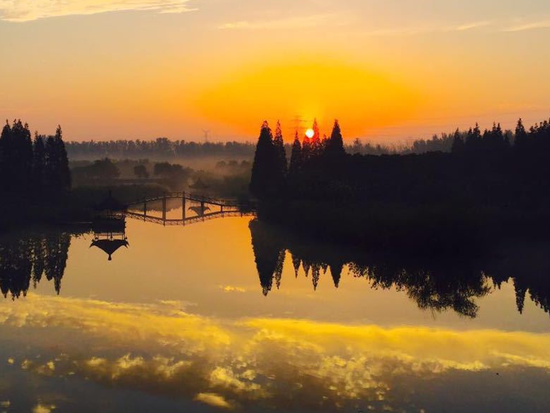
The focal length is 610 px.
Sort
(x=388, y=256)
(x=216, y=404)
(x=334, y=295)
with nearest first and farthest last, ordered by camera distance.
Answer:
(x=216, y=404), (x=334, y=295), (x=388, y=256)

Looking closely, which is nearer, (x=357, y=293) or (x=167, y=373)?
(x=167, y=373)

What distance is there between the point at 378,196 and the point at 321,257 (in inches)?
742

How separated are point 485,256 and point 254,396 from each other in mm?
31320

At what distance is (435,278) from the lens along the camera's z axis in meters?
39.1

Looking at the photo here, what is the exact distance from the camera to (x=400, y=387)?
20.5m

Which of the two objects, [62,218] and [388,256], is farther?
[62,218]

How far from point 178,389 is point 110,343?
600 centimetres

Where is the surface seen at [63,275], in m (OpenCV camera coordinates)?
(-13.70, 4.50, 38.79)

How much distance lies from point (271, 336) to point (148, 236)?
122 ft

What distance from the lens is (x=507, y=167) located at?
71.5 m

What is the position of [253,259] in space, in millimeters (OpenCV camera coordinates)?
(-1740, 4106, 48070)

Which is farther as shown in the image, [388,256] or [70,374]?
[388,256]

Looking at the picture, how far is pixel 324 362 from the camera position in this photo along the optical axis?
74.5 feet

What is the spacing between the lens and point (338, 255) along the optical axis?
46.7m

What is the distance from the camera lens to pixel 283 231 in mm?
61023

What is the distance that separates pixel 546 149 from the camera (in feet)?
225

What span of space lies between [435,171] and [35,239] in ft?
138

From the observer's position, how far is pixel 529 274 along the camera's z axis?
4041 centimetres

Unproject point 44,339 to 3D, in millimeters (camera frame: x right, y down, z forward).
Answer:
(-9369, 5404, 24419)

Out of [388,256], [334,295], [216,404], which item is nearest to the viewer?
[216,404]

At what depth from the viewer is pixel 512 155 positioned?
7267cm

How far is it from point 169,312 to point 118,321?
305 centimetres
